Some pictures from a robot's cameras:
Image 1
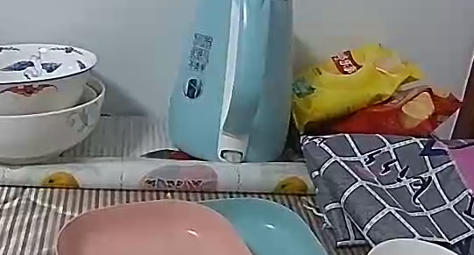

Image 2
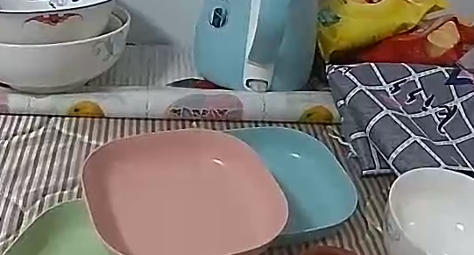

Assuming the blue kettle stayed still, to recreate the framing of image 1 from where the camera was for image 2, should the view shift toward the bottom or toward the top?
toward the top

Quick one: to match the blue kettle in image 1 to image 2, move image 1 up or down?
up

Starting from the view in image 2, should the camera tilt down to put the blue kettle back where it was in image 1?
no

